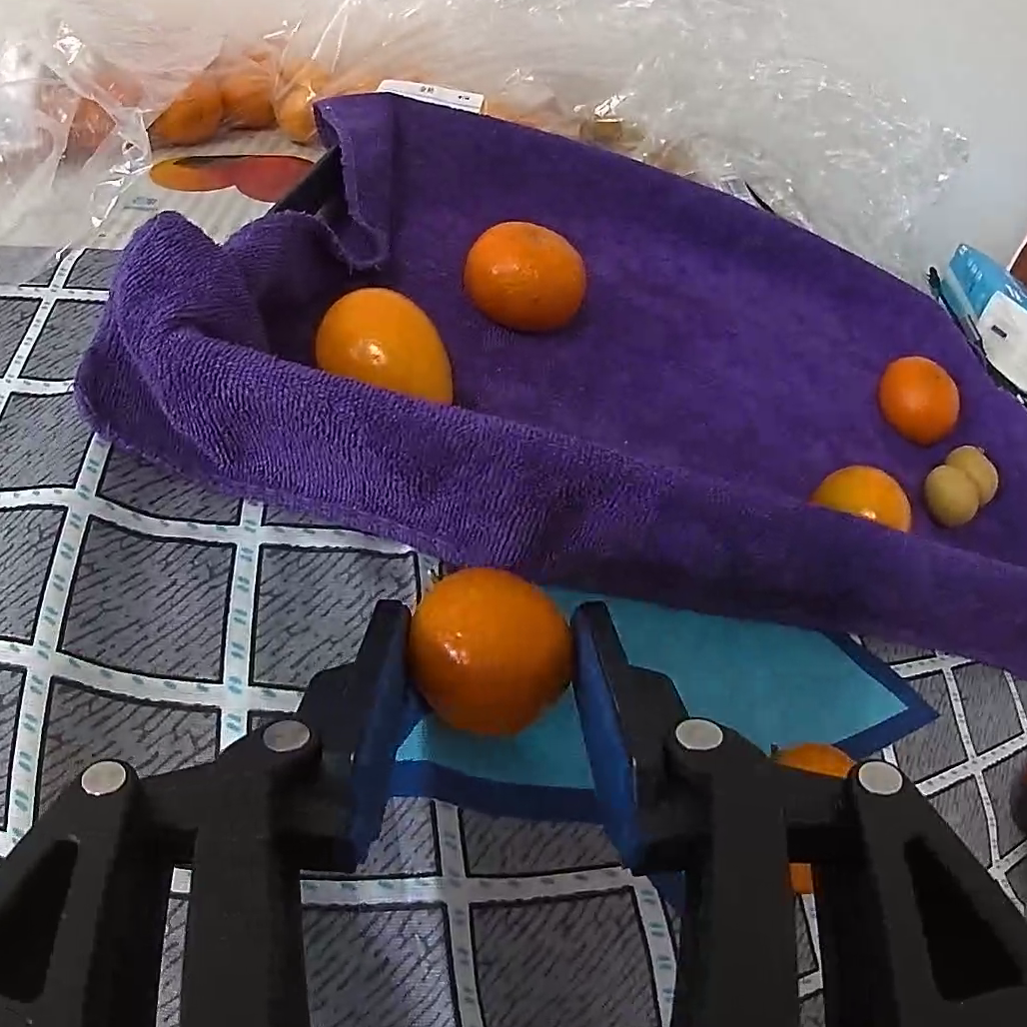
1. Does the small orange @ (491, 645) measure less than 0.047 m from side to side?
yes
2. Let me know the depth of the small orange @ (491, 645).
0.103 m
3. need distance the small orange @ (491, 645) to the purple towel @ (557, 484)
0.039 m
